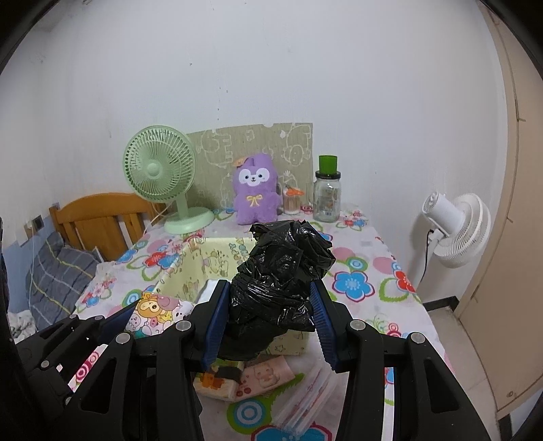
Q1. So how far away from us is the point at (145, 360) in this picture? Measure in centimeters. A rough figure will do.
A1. I'd estimate 6 cm.

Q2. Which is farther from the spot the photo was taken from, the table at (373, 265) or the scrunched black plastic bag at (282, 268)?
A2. the table

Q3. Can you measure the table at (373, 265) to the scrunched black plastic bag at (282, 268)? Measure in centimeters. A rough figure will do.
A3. roughly 37 cm

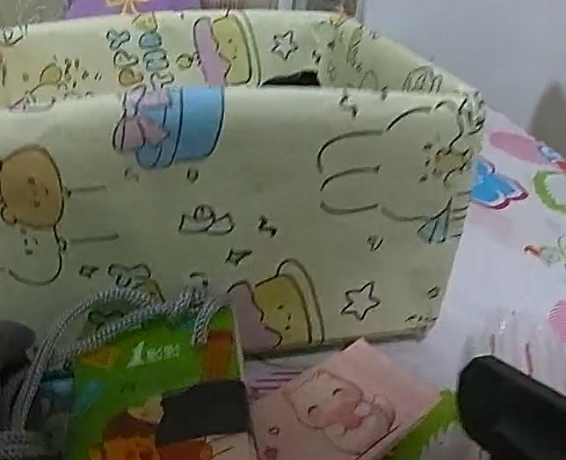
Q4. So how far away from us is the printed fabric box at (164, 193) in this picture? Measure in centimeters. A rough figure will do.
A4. I'd estimate 15 cm.

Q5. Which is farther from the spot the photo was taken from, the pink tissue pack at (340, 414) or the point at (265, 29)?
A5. the point at (265, 29)

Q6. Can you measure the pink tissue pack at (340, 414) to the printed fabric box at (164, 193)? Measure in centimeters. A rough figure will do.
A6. roughly 9 cm

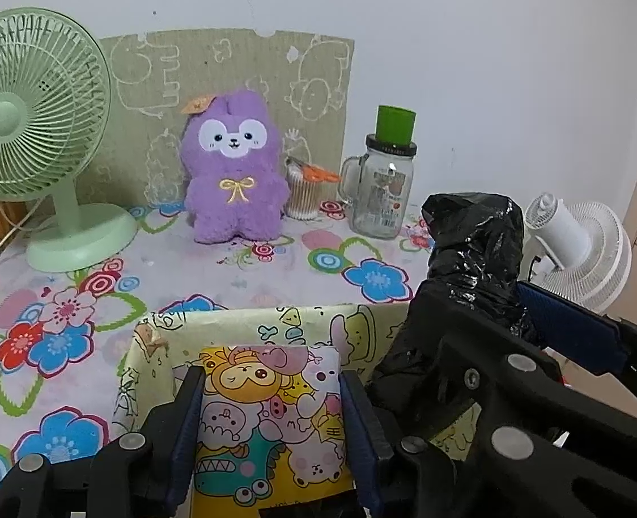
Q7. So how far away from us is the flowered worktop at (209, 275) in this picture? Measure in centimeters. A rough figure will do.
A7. I'd estimate 39 cm.

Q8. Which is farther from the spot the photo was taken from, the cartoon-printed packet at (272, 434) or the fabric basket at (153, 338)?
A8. the fabric basket

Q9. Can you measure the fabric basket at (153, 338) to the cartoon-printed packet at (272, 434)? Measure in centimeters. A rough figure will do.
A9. roughly 12 cm

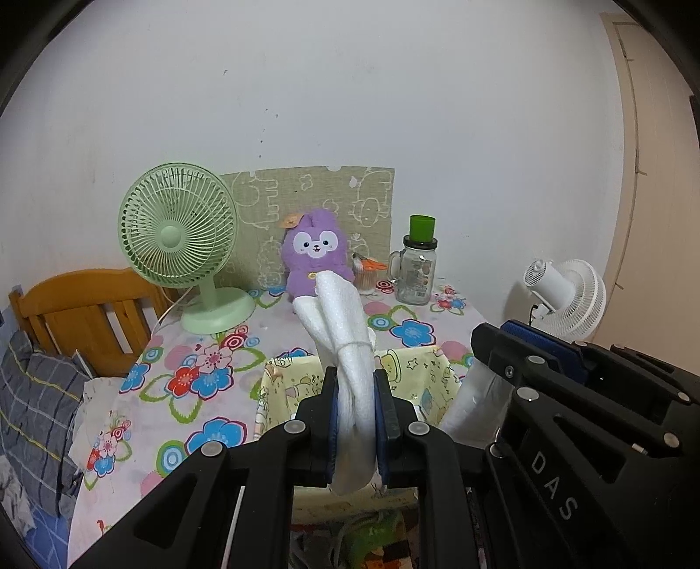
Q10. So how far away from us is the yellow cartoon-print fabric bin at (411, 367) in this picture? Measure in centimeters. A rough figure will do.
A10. I'd estimate 30 cm.

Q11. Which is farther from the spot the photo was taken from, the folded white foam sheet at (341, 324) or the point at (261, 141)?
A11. the point at (261, 141)

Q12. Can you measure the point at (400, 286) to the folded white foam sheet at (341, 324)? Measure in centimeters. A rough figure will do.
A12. roughly 49 cm

